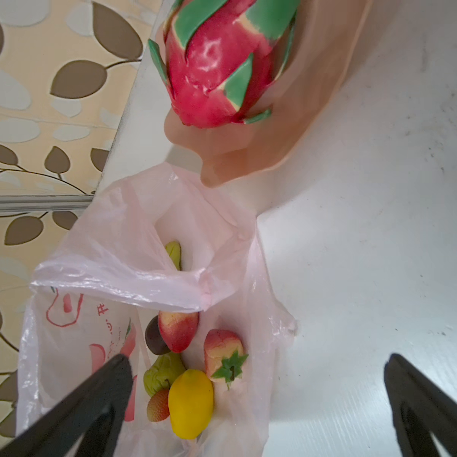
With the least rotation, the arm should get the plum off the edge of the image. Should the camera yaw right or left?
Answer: right
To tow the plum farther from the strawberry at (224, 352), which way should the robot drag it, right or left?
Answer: left
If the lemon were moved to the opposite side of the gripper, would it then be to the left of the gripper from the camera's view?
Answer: no
